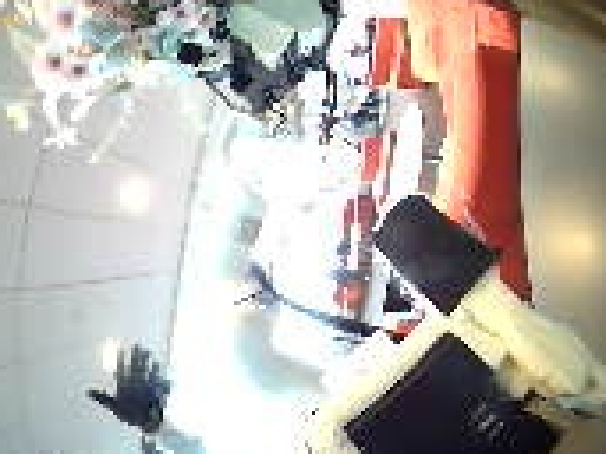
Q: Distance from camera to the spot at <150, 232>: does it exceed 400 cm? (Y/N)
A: N
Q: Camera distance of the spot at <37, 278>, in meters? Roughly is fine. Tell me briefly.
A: Seen from the camera, the spot at <37, 278> lies at a depth of 1.30 m.
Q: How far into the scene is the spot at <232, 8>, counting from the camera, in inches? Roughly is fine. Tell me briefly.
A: Relative to the camera, the spot at <232, 8> sits at a depth of 9 in.
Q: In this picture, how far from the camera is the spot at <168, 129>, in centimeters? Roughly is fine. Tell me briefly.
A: Relative to the camera, the spot at <168, 129> sits at a depth of 255 cm.
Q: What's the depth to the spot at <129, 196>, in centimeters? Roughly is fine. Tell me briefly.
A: Relative to the camera, the spot at <129, 196> sits at a depth of 216 cm.
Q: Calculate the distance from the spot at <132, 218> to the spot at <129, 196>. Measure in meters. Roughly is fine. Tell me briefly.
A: Measured in 3D, the distance from the spot at <132, 218> to the spot at <129, 196> is 0.23 m.
